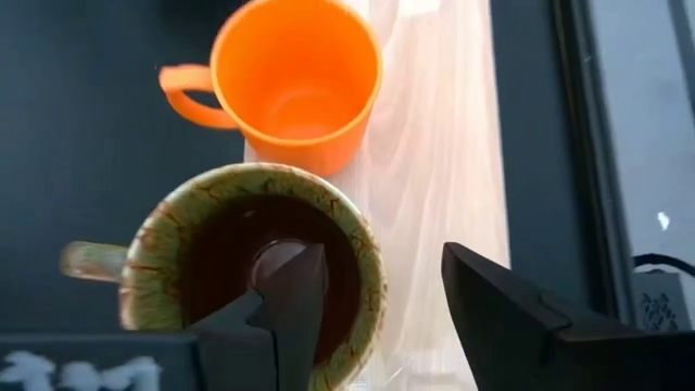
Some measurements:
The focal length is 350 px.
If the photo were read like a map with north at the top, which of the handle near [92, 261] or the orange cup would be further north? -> the orange cup
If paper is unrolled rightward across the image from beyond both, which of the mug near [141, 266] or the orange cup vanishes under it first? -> the mug
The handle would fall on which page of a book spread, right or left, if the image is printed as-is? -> left
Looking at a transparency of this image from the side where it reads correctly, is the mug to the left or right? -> left
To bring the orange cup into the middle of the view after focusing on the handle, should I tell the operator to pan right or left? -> right
